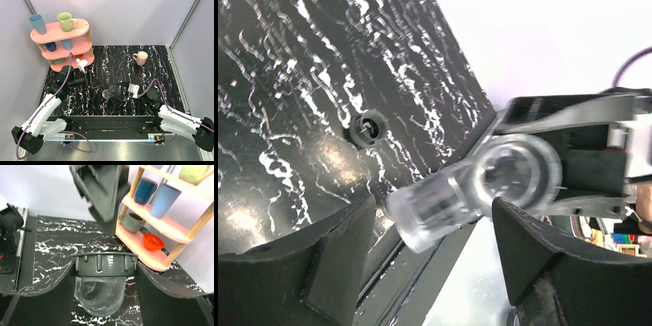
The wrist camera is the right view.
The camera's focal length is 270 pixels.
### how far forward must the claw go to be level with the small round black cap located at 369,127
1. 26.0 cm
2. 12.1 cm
1

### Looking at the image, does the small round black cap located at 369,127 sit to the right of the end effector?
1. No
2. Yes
1

